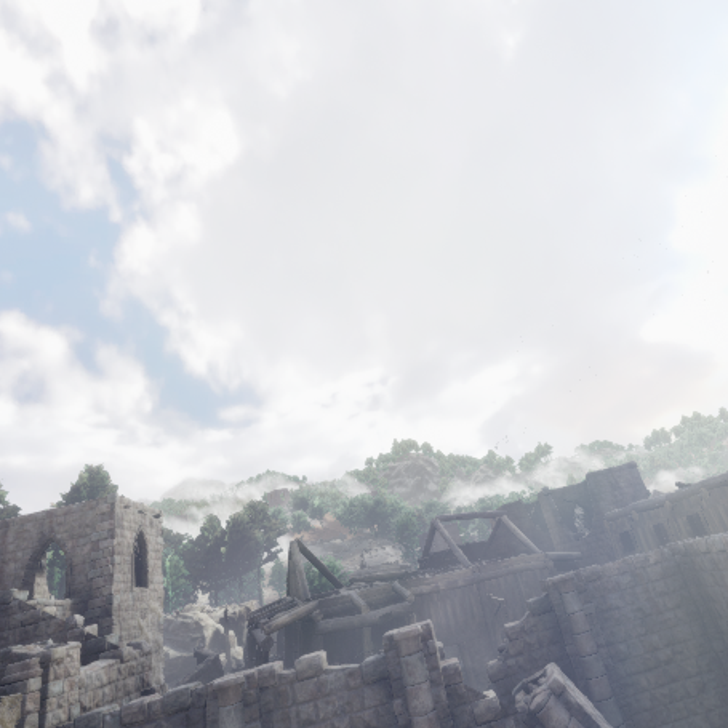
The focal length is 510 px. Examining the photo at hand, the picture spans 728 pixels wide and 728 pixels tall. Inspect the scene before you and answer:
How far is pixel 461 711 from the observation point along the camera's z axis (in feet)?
44.0

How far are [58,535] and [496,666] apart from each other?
21722 millimetres

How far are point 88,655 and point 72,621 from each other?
144 centimetres

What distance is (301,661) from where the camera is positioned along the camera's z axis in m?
14.3

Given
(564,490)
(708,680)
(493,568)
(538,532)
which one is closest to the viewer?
(708,680)

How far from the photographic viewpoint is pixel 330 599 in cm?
2737

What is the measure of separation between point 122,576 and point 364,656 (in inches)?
492

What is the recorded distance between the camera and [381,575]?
3541 cm

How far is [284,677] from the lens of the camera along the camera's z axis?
14277 millimetres

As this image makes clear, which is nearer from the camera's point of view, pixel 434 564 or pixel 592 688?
pixel 592 688

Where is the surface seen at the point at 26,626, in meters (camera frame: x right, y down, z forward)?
(-11.99, 9.34, 20.59)

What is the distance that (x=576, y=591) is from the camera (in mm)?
18102

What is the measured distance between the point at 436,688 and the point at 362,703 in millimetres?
1912

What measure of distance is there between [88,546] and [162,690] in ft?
33.8

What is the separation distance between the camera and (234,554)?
225ft

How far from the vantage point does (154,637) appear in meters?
29.8

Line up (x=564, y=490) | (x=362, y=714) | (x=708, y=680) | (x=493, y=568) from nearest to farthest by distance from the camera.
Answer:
(x=362, y=714)
(x=708, y=680)
(x=493, y=568)
(x=564, y=490)

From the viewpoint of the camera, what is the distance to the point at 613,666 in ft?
56.5

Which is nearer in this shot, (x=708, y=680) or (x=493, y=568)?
(x=708, y=680)

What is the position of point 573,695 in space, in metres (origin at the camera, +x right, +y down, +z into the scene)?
(5.25, 8.11, 13.02)

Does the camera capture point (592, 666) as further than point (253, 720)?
Yes

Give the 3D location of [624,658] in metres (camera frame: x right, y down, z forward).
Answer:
(8.83, 9.80, 17.41)

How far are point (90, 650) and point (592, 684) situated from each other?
56.3 feet
